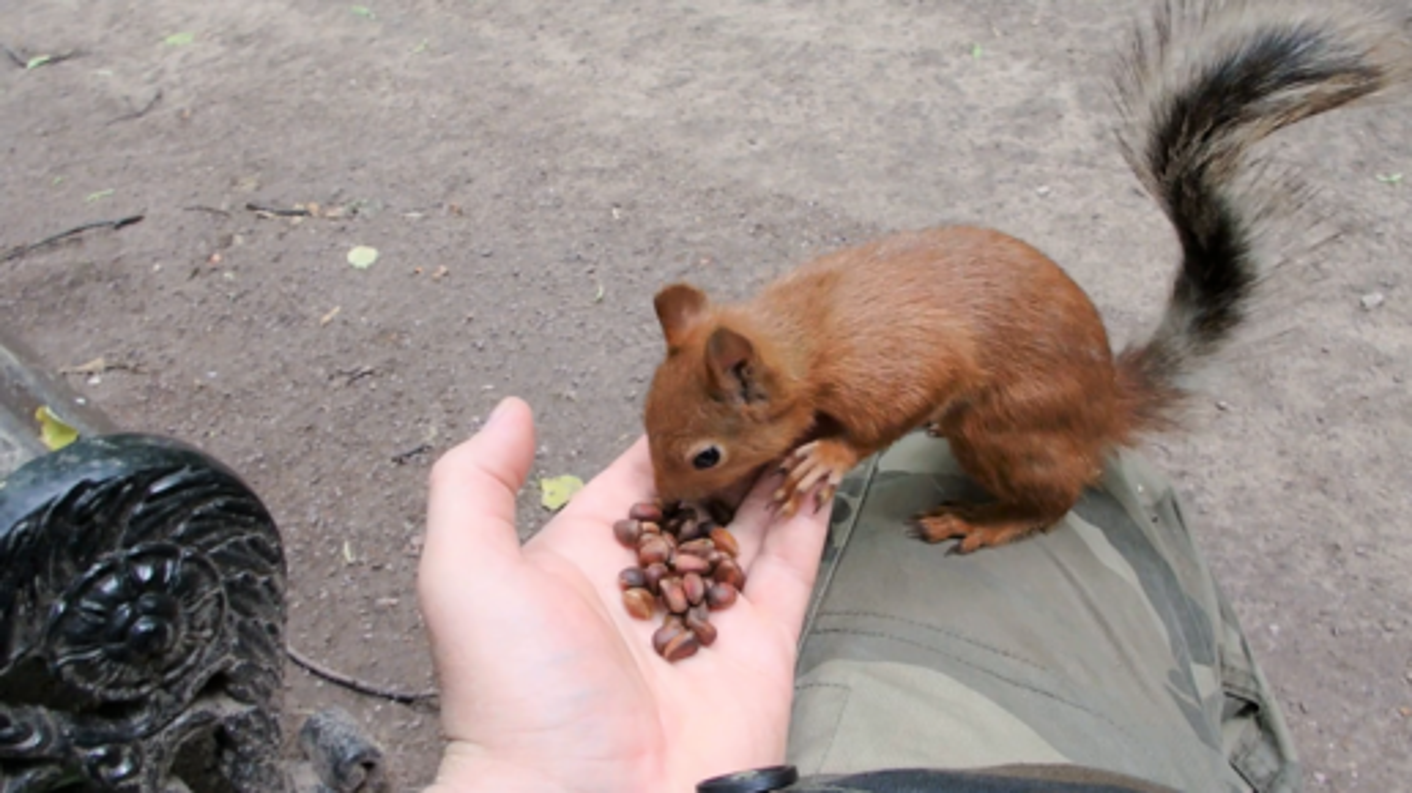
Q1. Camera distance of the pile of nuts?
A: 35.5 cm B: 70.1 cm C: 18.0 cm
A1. B

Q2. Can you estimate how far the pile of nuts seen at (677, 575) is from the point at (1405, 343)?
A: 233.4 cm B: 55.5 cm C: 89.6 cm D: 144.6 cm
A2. B

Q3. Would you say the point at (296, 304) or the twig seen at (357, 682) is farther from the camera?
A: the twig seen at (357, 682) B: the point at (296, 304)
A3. B

